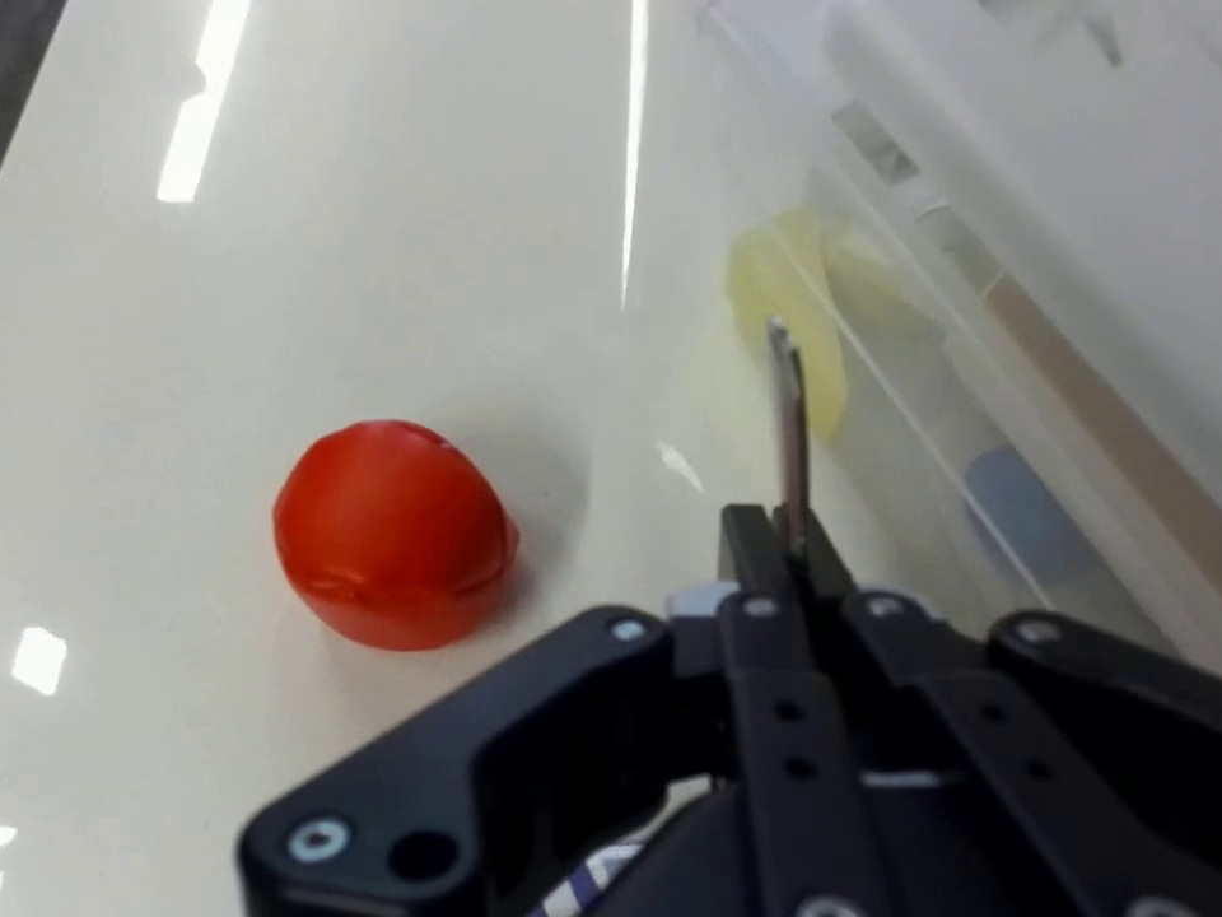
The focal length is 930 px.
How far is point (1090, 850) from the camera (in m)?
0.076
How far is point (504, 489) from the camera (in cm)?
26.8
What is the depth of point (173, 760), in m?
0.234
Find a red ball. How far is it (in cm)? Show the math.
Pixel: (399, 539)
Endpoints: (306, 450), (479, 623)
Apparent size = sqrt((479 - 306)^2 + (623 - 450)^2) = 245 px
Actual size: about 6.0 cm
Distance from the camera = focal length * actual size / apparent size = 930 * 6.0 / 245 = 22.8 cm
